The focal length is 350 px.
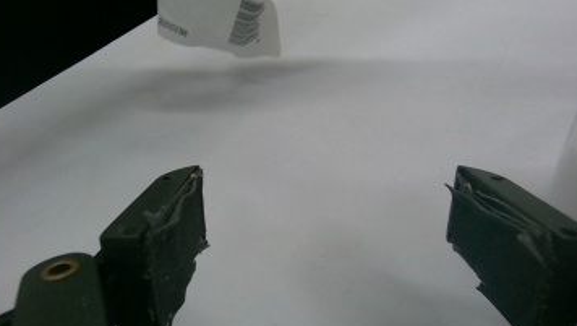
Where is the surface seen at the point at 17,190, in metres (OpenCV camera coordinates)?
(-0.176, 0.018, 0.230)

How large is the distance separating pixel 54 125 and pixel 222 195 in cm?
19.1

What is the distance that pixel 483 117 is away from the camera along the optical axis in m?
0.180

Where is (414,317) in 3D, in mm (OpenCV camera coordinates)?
(43, 53, 118)

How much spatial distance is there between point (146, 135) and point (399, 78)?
173mm

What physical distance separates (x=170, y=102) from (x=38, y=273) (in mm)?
220

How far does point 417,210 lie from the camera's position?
14.9 cm

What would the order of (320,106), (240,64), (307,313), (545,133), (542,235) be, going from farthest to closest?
(240,64), (320,106), (545,133), (307,313), (542,235)

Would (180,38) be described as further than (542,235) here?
Yes

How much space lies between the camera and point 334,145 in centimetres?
19.2

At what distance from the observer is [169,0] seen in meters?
0.248

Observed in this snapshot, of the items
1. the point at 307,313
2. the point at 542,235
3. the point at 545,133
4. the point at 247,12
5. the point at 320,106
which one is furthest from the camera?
the point at 247,12

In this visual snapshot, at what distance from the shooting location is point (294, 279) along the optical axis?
5.46 inches

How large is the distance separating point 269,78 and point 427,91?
0.370 ft

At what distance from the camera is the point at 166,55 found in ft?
1.113

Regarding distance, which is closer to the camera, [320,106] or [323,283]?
[323,283]

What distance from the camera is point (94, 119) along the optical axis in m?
0.277

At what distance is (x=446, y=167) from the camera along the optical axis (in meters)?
0.162

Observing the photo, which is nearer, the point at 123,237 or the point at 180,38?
the point at 123,237

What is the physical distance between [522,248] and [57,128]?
314 millimetres

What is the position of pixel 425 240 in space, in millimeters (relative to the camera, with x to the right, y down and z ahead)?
(54, 31, 138)

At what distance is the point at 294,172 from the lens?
18.3cm
